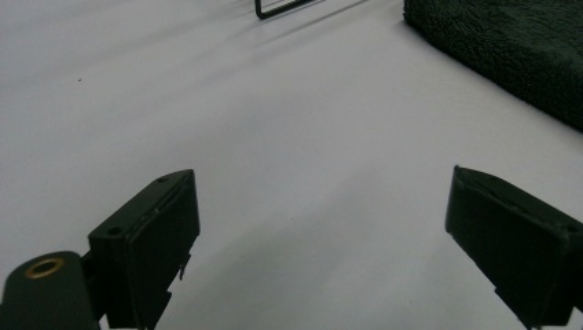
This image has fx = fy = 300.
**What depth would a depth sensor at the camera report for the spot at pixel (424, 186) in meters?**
Approximately 0.151 meters.

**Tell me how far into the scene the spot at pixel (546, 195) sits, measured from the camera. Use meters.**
Approximately 0.151 meters.

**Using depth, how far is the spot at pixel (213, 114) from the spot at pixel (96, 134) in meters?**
Approximately 0.063 meters.

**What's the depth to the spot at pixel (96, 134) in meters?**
Approximately 0.160 meters.

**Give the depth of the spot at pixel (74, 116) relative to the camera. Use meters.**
Approximately 0.166 meters.

